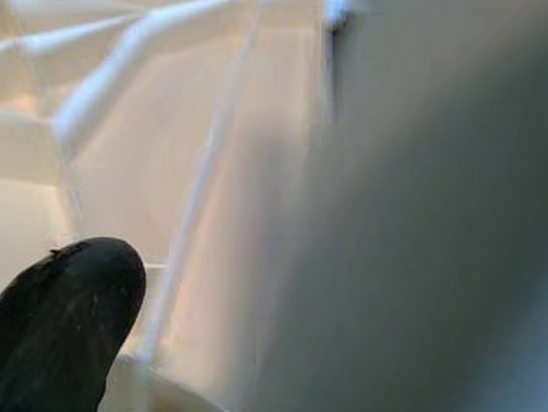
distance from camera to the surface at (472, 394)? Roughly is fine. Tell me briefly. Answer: Maybe 50 mm.
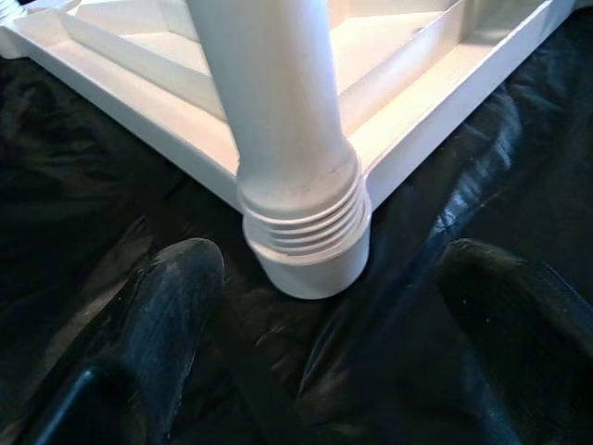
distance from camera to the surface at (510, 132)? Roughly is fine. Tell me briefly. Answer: Maybe 207 mm.
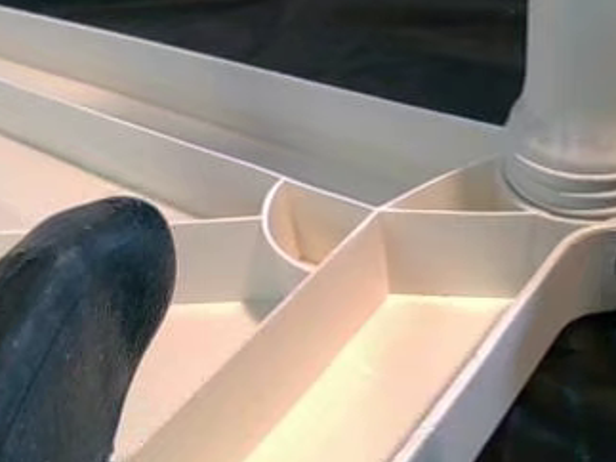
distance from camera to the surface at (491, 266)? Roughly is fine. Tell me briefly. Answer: Maybe 204 mm.
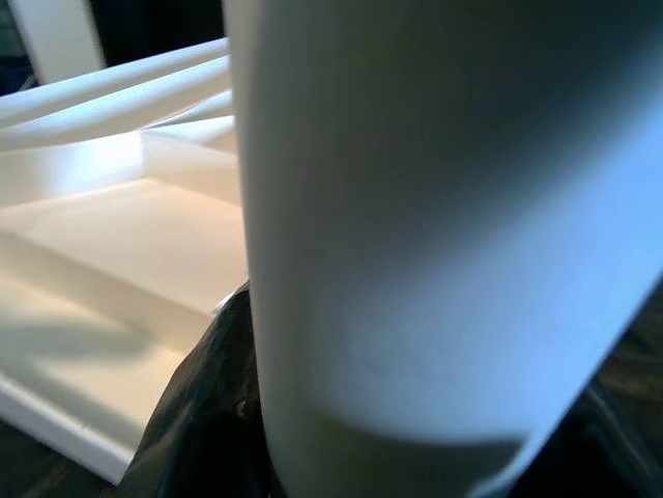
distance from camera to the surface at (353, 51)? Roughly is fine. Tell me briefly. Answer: Maybe 38 mm.
